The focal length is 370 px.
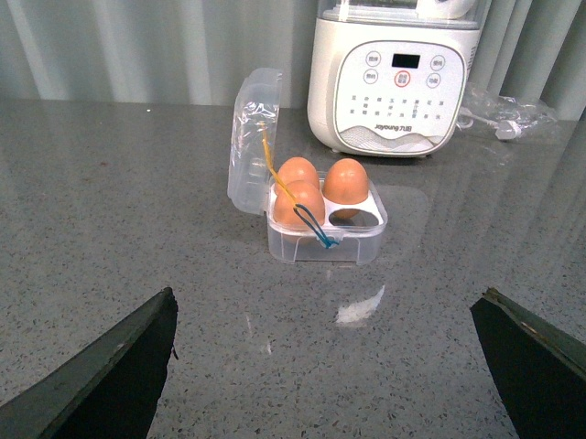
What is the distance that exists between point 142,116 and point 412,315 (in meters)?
0.577

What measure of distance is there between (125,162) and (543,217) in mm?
500

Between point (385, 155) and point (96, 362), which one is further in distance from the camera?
point (385, 155)

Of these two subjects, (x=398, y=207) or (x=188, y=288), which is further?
(x=398, y=207)

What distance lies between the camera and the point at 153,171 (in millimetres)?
448

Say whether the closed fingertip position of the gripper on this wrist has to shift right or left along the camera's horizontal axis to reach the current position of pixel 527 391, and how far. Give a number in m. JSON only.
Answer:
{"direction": "right", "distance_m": 0.044}

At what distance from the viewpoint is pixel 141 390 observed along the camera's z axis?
8.1 centimetres

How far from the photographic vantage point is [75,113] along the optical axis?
2.095 feet

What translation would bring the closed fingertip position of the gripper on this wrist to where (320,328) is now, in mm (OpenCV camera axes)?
(10, 50, 148)

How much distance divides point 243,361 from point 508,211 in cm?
33.9

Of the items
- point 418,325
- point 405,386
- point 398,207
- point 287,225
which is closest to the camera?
point 405,386

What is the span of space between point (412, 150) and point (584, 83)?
1.673ft

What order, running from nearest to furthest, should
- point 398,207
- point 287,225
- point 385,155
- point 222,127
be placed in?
point 287,225, point 398,207, point 385,155, point 222,127

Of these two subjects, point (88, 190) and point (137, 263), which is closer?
point (137, 263)

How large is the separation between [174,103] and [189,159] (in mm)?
292

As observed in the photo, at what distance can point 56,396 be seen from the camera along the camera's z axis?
0.062m

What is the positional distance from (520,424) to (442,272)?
9.28 inches

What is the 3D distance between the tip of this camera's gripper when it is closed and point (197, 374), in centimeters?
14.8

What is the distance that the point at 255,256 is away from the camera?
31.3 centimetres

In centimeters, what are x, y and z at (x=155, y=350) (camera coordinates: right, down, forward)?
(-3.3, 3.0, 8.6)

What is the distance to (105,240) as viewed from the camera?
0.322 m

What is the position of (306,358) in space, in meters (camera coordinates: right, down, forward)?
(0.009, 0.084, 0.229)

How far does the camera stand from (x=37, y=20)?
2.063ft

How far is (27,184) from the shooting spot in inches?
16.10

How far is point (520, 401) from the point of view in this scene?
8.4cm

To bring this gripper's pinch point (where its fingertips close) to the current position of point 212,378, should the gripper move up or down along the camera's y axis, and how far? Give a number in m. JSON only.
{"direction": "down", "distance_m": 0.069}

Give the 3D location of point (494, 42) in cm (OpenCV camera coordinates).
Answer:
(35.7, -32.2, 63.8)
